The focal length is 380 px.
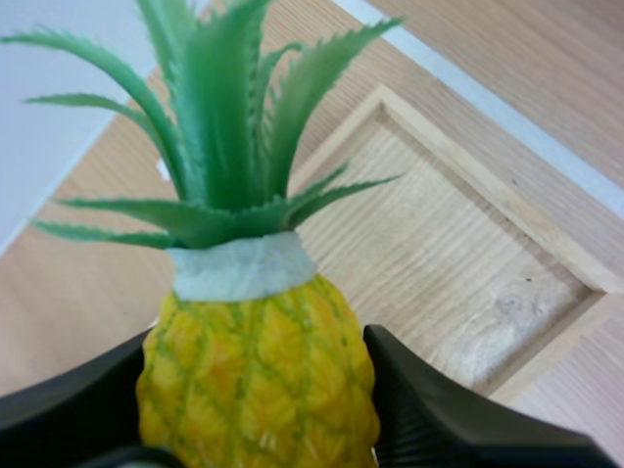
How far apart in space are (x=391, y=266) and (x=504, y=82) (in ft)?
0.401

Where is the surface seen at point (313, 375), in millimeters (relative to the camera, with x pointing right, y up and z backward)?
(0, -30, -79)

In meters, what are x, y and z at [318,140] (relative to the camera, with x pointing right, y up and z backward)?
(0.004, 0.059, -0.242)

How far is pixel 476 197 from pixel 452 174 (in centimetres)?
1.8

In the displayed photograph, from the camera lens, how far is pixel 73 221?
0.294m

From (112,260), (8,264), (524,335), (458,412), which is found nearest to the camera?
(458,412)

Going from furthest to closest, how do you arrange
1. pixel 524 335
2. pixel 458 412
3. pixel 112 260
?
pixel 112 260, pixel 524 335, pixel 458 412

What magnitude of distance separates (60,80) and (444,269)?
29.9cm

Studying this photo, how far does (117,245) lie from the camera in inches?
10.98

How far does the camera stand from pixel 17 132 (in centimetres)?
28.6

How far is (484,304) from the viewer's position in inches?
7.81

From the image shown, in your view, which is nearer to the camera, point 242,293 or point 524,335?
point 242,293

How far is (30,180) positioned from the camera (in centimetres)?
29.0

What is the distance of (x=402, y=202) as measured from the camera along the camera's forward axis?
0.708 ft

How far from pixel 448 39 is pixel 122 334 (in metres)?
0.289

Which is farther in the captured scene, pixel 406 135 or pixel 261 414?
pixel 406 135

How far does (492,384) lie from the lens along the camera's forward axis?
7.57 inches

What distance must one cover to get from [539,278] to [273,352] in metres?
0.168

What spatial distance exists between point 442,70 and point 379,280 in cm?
12.9

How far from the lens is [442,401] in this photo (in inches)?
2.75

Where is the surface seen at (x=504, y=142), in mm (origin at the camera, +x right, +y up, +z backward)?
(107, 51, -210)

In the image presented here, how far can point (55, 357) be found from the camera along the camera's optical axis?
11.23 inches

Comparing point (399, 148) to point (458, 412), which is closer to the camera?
point (458, 412)
